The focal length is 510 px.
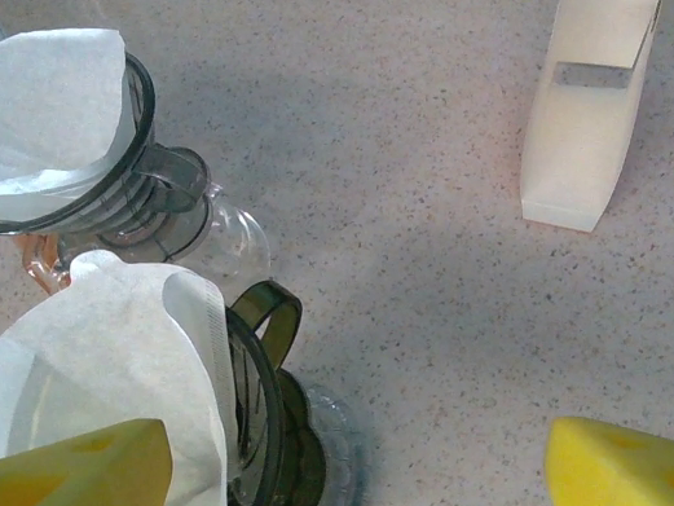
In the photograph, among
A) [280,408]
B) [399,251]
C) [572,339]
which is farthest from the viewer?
[399,251]

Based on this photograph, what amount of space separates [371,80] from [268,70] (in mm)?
101

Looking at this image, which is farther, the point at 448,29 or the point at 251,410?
the point at 448,29

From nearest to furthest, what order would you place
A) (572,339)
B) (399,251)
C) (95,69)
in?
1. (95,69)
2. (572,339)
3. (399,251)

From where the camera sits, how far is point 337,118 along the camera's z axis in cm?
42.5

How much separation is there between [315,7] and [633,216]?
0.349 metres

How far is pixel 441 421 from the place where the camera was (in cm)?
30.0

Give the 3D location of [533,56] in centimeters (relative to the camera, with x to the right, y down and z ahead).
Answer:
(16.1, -16.1, 40.9)

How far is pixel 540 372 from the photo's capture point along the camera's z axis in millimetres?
300

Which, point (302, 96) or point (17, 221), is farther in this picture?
point (302, 96)

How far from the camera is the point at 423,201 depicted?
371mm

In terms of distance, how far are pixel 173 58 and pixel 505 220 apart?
14.30 inches

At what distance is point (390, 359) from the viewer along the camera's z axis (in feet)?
1.063

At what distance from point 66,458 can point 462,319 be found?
0.914 ft

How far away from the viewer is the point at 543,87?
0.998ft

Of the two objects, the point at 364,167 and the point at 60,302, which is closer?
the point at 60,302

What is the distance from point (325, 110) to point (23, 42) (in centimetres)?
23.9

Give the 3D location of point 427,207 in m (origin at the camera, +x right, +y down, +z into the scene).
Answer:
(0.066, -0.033, 0.368)

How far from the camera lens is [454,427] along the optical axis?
0.975 ft

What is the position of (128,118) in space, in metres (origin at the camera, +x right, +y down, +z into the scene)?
(-0.086, -0.056, 0.212)

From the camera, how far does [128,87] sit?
218mm

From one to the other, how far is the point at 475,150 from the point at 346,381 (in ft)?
0.642

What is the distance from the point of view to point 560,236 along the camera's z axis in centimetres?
33.6
